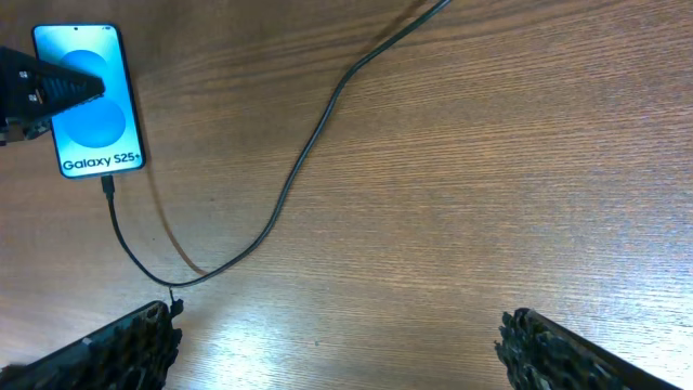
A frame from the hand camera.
Check the distance from my fingertips to the phone.
A) 37.8 cm B) 129.5 cm C) 57.0 cm D) 85.9 cm
Answer: A
